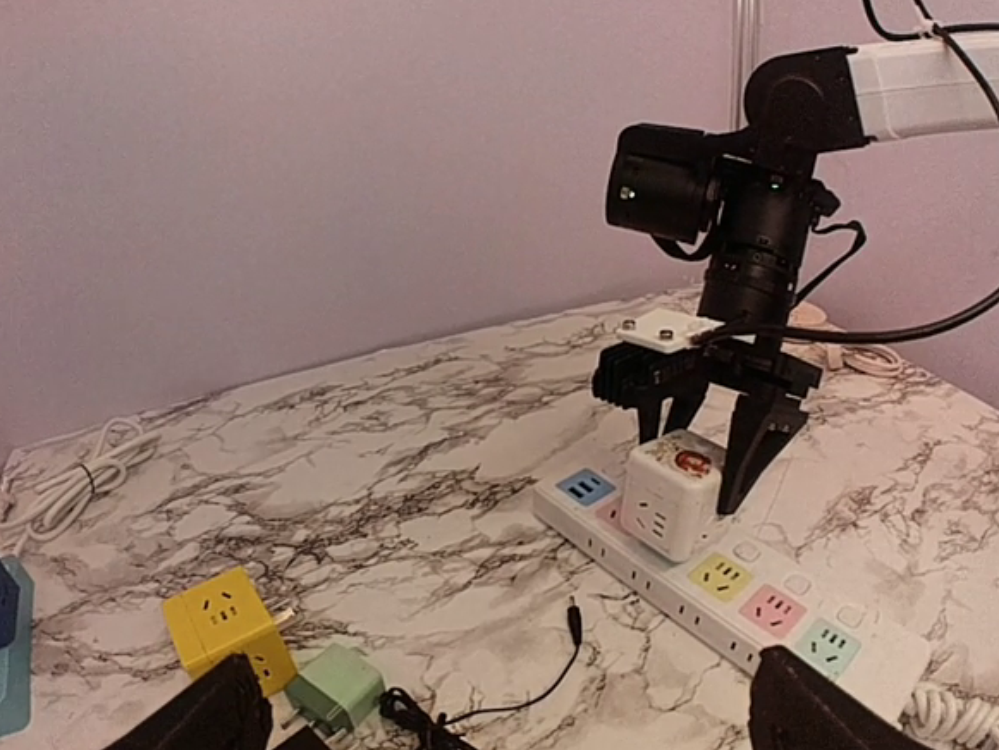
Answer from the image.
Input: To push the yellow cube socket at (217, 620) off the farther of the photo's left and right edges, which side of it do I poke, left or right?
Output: Left
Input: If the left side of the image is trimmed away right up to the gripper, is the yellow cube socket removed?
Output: Yes
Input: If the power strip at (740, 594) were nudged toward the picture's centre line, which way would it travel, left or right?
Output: Left
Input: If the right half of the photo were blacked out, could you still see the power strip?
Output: No
